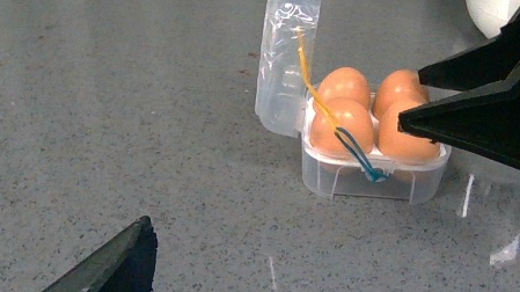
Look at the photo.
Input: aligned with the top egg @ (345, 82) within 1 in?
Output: no
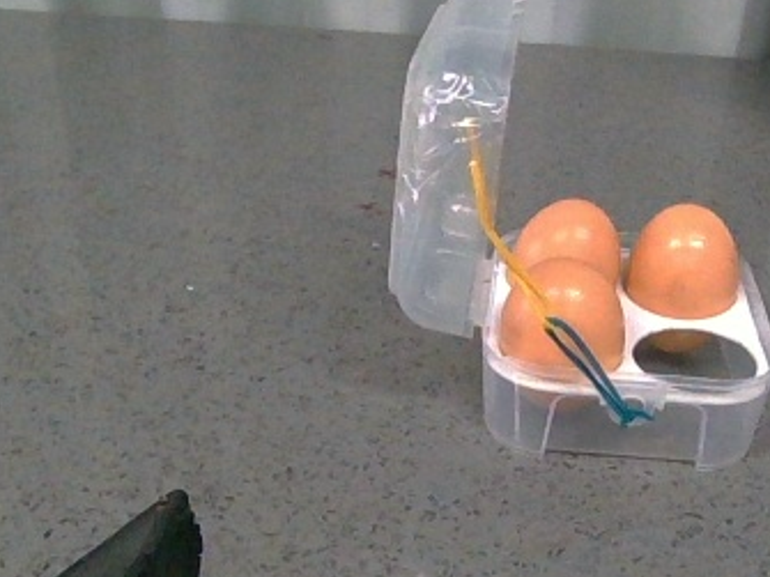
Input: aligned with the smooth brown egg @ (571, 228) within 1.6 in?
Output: no
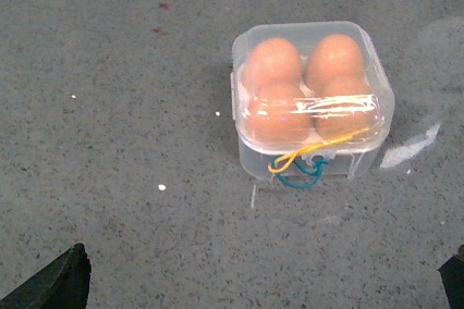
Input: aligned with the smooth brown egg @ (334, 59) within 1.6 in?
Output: no
